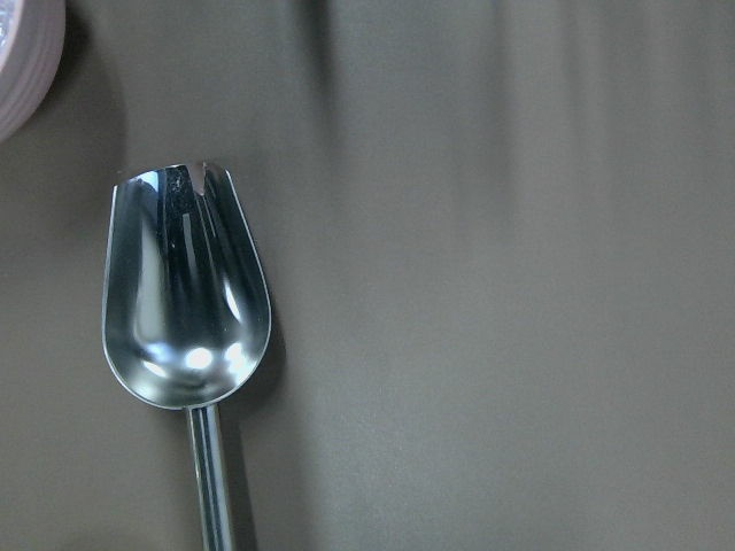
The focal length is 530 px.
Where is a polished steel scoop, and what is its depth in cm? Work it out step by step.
Location: (187, 307)
Opposite edges: (107, 357), (262, 357)
Size in pixels = 262 − 107 = 155 px
Real size ≈ 8.9 cm
Depth = focal length × real size / size in pixels = 530 × 8.9 / 155 = 30.4 cm
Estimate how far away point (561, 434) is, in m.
0.353
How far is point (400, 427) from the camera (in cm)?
35.2
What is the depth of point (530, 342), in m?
0.349
